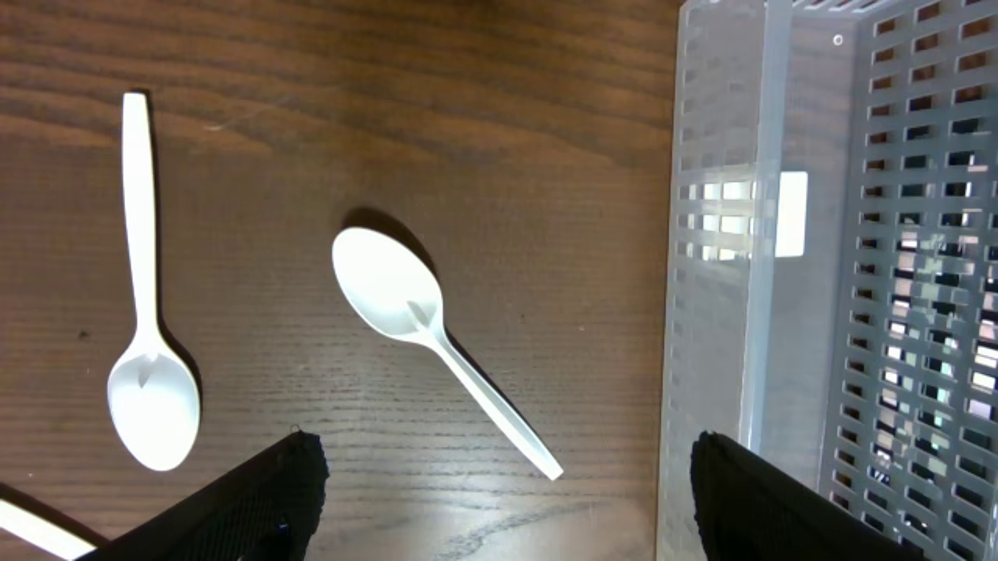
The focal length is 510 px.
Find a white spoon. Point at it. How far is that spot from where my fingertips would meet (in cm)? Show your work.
Where the fingertips would meet: at (497, 460), depth ≈ 9.5 cm
White spoon: at (390, 285), depth ≈ 23.5 cm
Forward = object depth - fingertip depth = 23.5 - 9.5 = 14.0 cm
Right of the fingertips ≈ -5.1 cm
Down from the fingertips ≈ -3.2 cm
Straight-line distance = √(forward² + right² + down²) = √(14.0² + (-5.1)² + (-3.2)²) = 15.2 cm
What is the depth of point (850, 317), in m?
0.275
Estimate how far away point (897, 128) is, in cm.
24.8
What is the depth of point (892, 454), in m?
0.255
